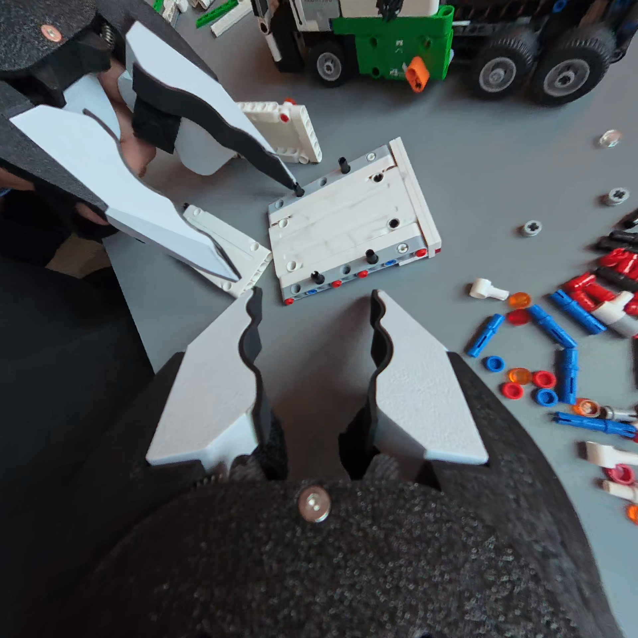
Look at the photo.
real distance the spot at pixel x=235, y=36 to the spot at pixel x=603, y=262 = 34.8 centimetres
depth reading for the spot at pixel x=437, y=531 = 4.6 centimetres
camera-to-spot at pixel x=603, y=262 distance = 12.4 centimetres
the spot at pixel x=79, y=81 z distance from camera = 12.7 centimetres
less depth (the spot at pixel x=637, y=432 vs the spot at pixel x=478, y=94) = the spot at pixel x=637, y=432
